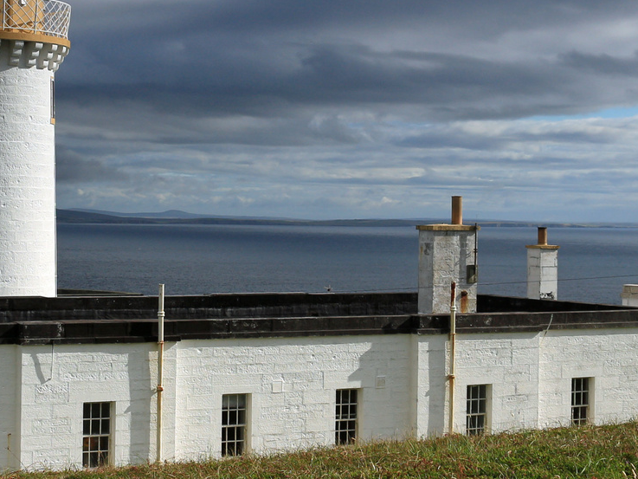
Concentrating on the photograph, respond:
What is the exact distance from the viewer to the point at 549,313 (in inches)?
1003

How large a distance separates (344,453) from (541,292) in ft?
48.3

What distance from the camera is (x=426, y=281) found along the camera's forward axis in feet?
87.5

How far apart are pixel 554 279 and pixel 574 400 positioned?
309 inches

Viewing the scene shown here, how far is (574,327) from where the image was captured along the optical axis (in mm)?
26142

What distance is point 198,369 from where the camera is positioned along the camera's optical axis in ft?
74.0

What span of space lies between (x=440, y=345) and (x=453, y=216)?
152 inches

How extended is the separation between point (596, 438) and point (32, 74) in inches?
790

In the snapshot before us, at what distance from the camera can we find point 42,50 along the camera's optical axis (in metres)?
32.4

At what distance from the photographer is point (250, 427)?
22909mm

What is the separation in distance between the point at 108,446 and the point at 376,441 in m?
5.42

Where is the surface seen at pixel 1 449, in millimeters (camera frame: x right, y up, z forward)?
(-6096, -3995, 21200)

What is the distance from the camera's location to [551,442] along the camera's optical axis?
20.3m

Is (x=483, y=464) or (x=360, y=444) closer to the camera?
(x=483, y=464)

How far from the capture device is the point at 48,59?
32.8 meters

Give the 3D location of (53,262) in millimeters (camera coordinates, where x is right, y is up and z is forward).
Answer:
(-8367, -694, 34451)

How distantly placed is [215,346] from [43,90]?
13.7 m

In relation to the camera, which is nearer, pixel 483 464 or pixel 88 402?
pixel 483 464

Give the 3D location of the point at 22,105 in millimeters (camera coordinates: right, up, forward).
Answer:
(-8865, 4014, 32420)

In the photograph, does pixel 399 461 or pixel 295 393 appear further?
pixel 295 393

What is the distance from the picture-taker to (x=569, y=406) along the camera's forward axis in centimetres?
2613
